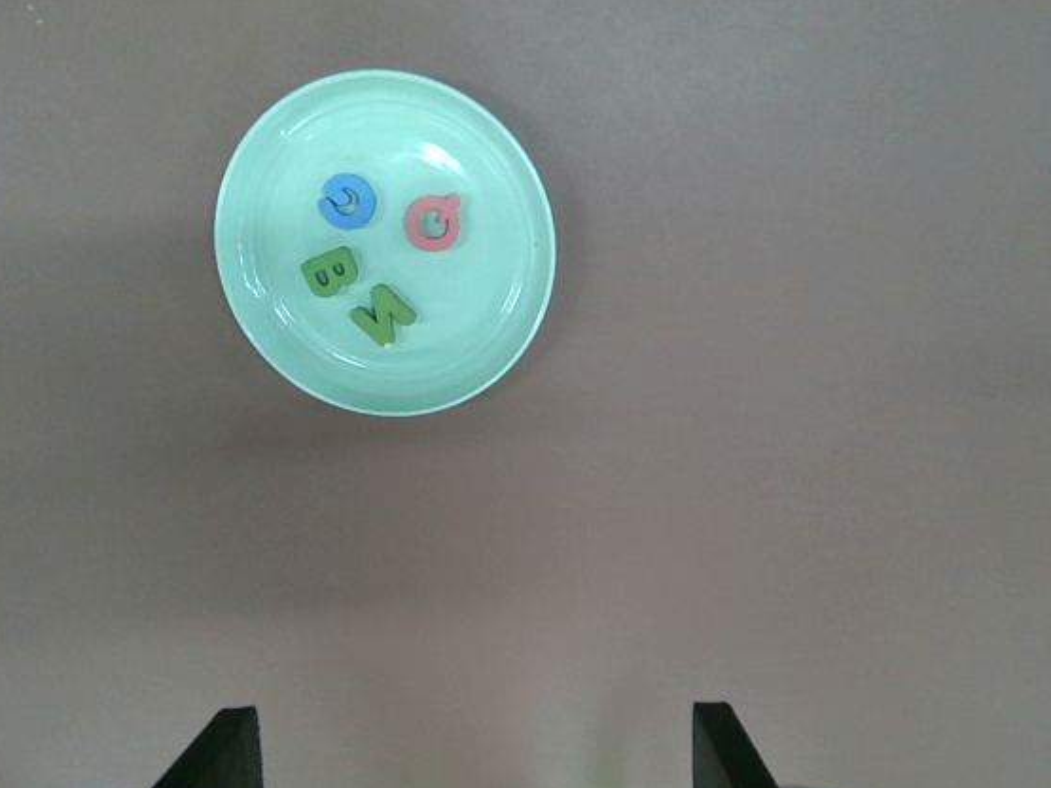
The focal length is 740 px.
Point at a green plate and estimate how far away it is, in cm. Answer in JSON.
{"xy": [417, 334], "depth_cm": 47.0}
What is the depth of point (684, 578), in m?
0.552
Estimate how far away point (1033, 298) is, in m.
0.476
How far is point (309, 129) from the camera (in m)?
0.417
